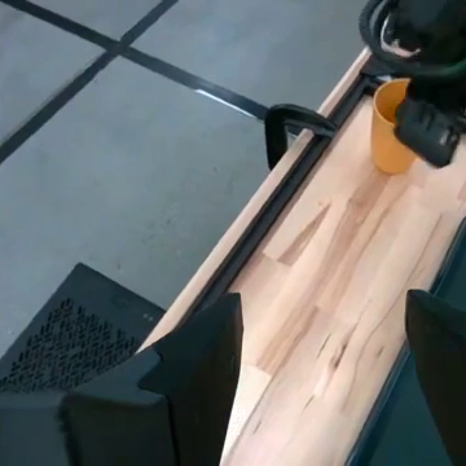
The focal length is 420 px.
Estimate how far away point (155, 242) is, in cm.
142.6
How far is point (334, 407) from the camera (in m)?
0.425
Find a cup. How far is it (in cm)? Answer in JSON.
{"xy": [394, 157], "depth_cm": 52.7}
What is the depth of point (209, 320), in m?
0.087
